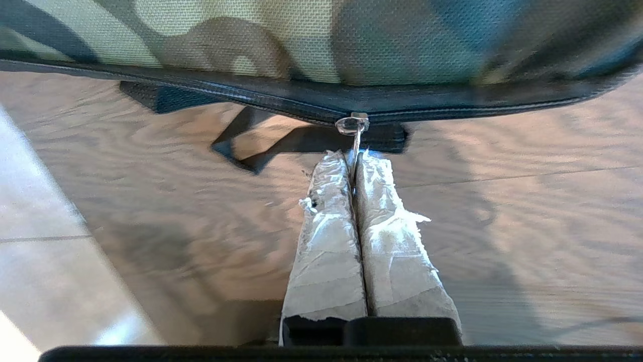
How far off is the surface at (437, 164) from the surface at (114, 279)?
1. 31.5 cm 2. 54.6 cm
2. 54.6 cm
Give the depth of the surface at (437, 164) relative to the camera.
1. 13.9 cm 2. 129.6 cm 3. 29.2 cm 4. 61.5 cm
3. 29.2 cm
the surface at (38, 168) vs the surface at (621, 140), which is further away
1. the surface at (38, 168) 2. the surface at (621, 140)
1. the surface at (38, 168)
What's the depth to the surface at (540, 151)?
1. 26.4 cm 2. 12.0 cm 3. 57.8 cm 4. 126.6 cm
1. 26.4 cm
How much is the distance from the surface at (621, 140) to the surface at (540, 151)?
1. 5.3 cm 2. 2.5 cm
1. 5.3 cm
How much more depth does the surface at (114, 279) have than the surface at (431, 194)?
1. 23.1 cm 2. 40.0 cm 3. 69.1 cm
1. 23.1 cm
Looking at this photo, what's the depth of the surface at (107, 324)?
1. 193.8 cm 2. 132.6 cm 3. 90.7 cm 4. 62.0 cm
4. 62.0 cm
